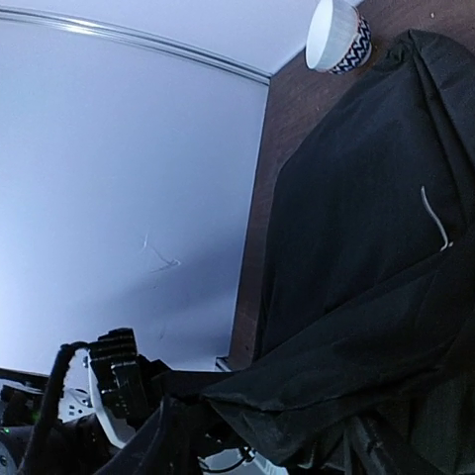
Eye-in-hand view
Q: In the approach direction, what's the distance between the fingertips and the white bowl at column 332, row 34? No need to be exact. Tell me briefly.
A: Approx. 40 cm.
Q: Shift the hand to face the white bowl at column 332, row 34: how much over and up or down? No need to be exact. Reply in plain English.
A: 9 cm right and 18 cm up in the gripper's own frame.
